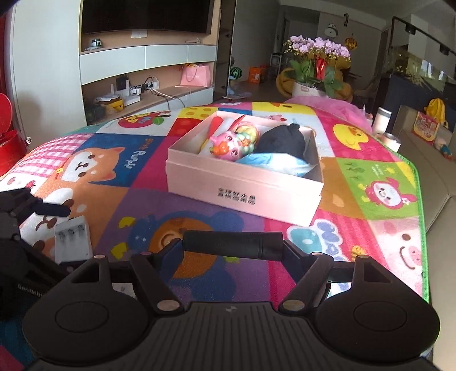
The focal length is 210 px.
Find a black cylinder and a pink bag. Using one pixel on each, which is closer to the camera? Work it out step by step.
Black cylinder: pixel (233, 241), depth: about 13.6 cm
Pink bag: pixel (195, 76), depth: about 207.6 cm
Depths: 13.6 < 207.6
Closer: black cylinder
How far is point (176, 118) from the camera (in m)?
0.51
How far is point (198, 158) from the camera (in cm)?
25.1
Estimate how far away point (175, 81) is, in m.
2.09
